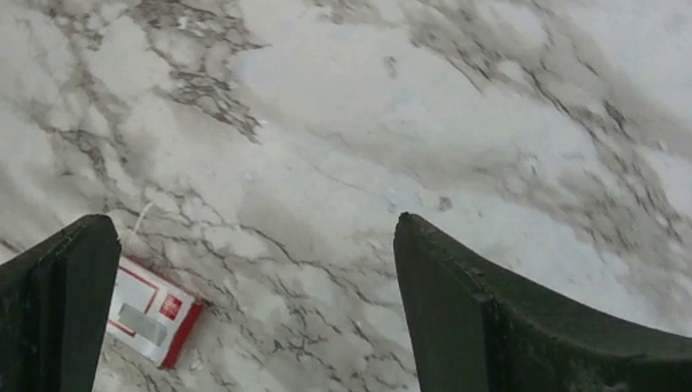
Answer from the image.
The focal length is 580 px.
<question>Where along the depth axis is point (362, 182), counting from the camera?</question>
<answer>About 30.0 cm</answer>
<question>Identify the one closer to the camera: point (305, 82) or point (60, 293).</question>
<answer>Point (60, 293)</answer>
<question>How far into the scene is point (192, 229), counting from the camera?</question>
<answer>About 30.4 cm</answer>
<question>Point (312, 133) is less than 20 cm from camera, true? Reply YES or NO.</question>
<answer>NO</answer>
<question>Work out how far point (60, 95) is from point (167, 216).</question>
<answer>About 10.9 cm</answer>
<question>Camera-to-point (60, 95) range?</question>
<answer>About 33.3 cm</answer>
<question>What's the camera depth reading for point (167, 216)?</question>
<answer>About 30.7 cm</answer>
